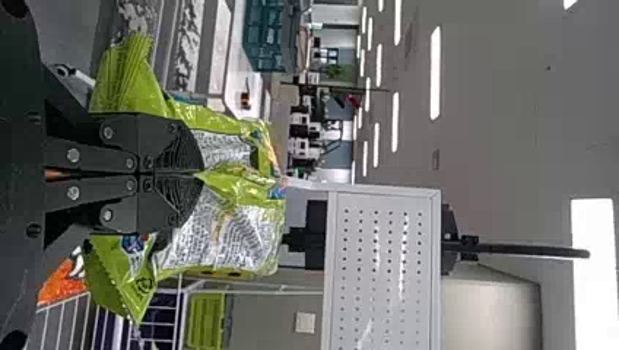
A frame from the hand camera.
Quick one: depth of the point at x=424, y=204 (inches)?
approx. 21.2 inches
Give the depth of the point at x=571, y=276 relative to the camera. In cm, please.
approx. 184.1 centimetres
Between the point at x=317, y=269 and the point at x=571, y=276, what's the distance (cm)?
approx. 153.6 centimetres
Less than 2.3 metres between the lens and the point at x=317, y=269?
yes
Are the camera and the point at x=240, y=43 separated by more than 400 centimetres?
no
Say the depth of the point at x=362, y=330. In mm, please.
approx. 515 millimetres
